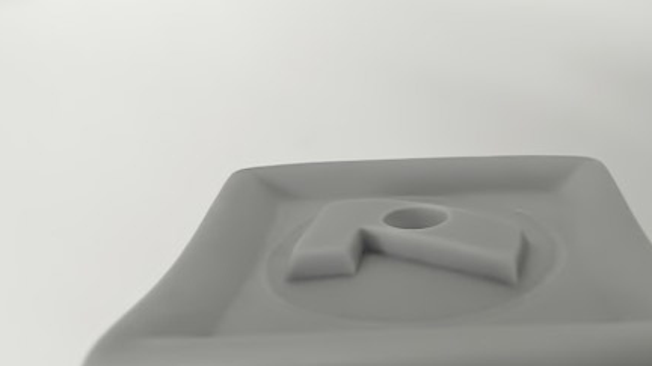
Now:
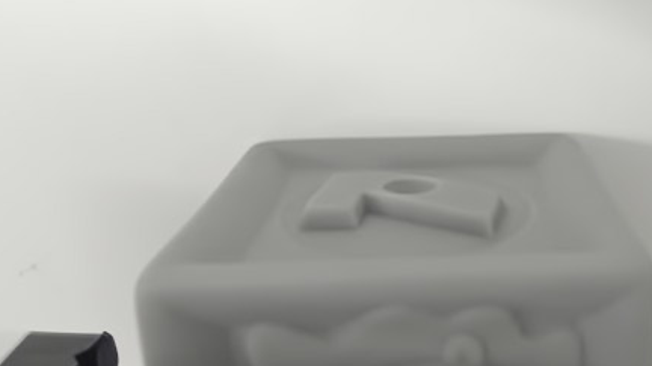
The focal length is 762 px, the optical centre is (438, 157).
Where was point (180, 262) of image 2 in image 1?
moved
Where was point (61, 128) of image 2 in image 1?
[329, 65]
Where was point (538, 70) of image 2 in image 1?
[573, 40]
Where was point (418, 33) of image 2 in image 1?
[513, 20]
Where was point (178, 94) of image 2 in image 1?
[390, 49]
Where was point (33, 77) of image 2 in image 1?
[318, 39]
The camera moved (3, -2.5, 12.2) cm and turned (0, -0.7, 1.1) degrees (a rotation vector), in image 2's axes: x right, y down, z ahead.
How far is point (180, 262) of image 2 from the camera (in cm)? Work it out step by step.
Match in image 1: it moved, so can't triangulate
Depth by eye ≈ 8.5 cm
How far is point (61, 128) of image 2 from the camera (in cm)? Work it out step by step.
Match in image 1: (329, 65)
Lens distortion: small
Without the rotation = (329, 65) rotated by (0, 0.7, -1.1) degrees = (337, 67)
Disparity in x = 337 − 61 = 276 px
Pixels from centre = 337 − 438 = -101 px
Depth = (focal length × move right − pixels from centre × move ahead) / disparity = (762 × 3 − (-101) × 12.2) / 276 = (2286 − (-1232.2)) / 276 = 3518.2 / 276 = 12.7 cm
